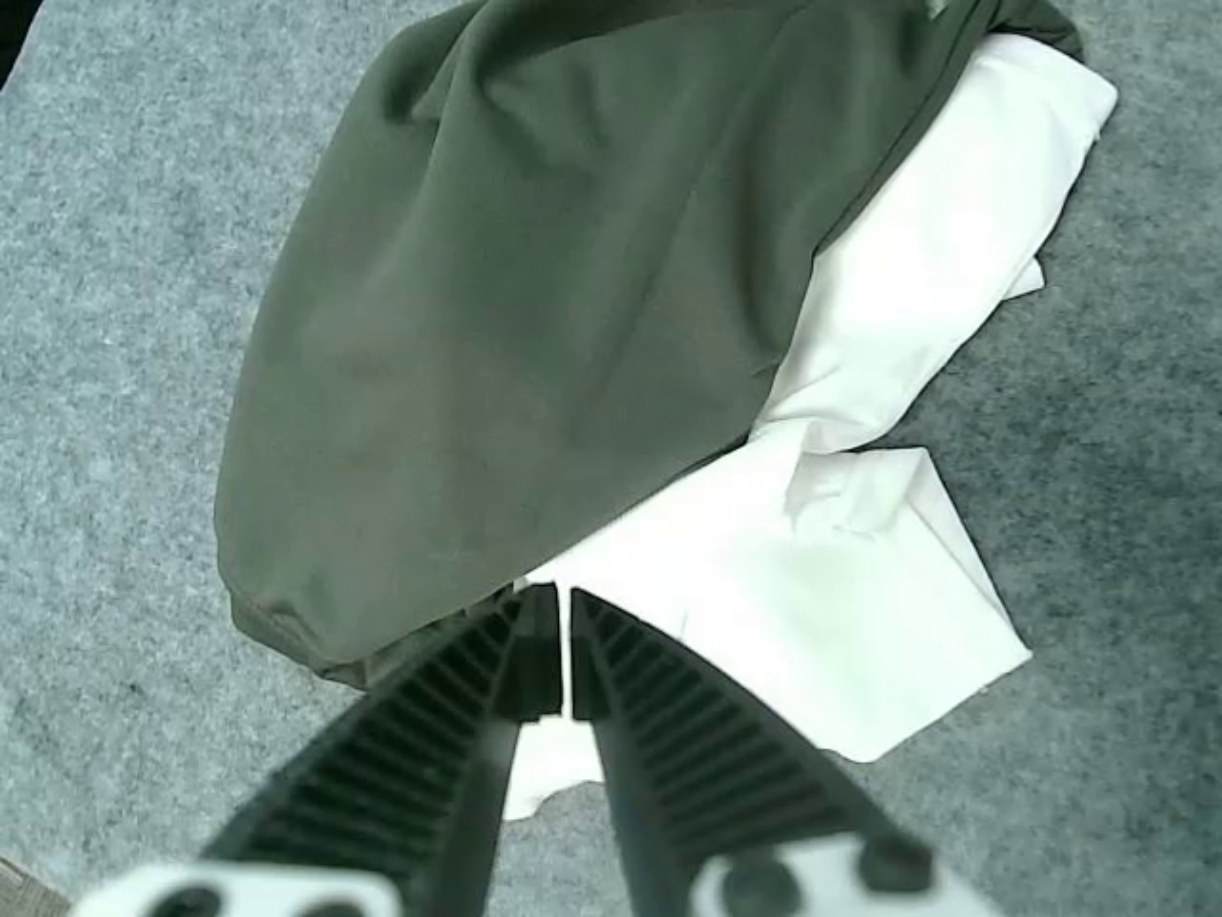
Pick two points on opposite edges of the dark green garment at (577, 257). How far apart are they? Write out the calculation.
Physical size ~ 15.5 cm
Edges: (368, 74), (755, 412)
Size in pixels = sqrt((755 - 368)**2 + (412 - 74)**2) = 514 px
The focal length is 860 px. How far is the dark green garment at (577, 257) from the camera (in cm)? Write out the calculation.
Depth = focal length * physical size / size in pixels = 860 * 15.5 / 514 = 25.9 cm
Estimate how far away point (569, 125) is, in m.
0.242
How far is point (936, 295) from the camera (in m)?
0.248
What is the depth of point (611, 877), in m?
0.273
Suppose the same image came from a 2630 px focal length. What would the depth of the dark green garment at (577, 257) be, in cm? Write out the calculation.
Depth = focal length * physical size / size in pixels = 2630 * 15.5 / 514 = 79.3 cm
